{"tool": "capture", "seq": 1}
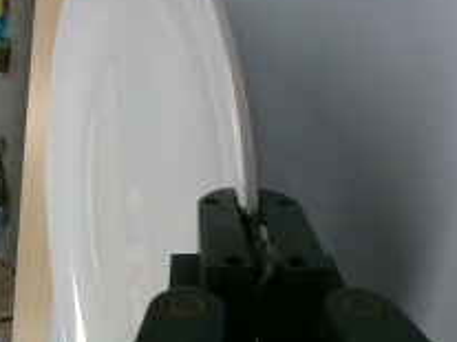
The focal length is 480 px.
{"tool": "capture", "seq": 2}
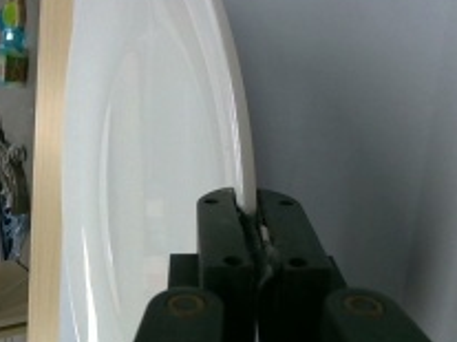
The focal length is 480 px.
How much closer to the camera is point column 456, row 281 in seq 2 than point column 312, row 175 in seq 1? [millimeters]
30
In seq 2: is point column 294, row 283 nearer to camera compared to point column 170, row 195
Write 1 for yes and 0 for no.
1
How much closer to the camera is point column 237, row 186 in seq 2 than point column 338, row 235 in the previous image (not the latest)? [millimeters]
50
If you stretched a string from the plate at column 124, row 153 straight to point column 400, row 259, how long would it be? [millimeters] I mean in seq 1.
120
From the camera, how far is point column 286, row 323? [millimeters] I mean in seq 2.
77
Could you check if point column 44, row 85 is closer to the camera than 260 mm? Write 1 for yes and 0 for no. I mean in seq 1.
0
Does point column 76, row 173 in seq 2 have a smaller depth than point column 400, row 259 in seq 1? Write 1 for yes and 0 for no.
0
